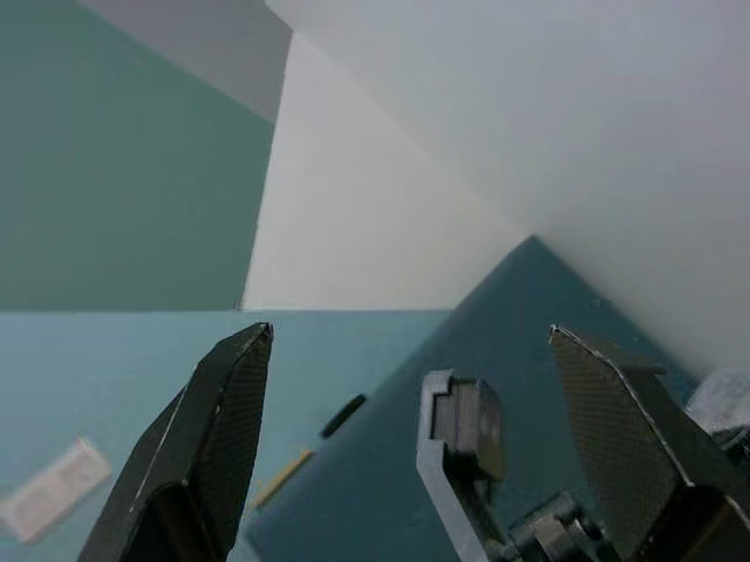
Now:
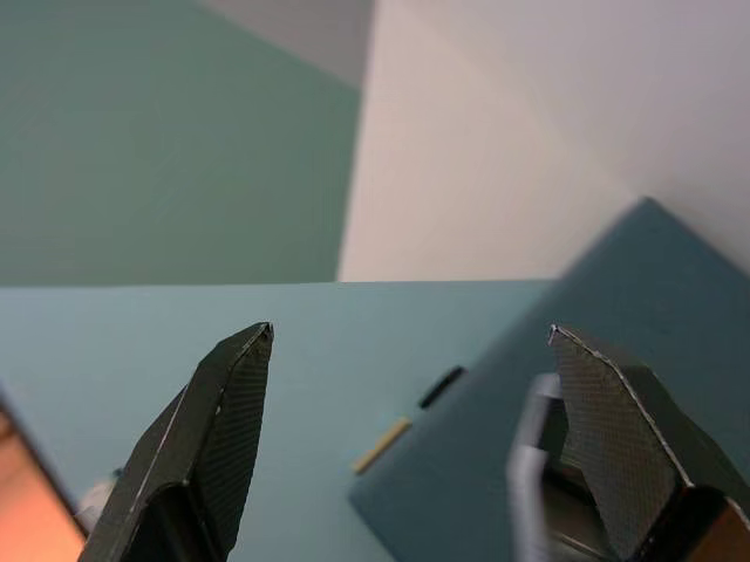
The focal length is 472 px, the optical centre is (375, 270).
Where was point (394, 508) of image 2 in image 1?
[293, 543]
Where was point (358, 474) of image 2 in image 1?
[256, 509]
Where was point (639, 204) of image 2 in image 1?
[526, 243]
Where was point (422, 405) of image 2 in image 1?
[324, 435]
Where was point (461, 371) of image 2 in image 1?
[363, 400]
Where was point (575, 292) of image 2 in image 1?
[470, 323]
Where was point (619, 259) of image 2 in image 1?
[508, 293]
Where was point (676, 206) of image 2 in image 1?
[556, 247]
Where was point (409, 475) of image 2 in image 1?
[309, 508]
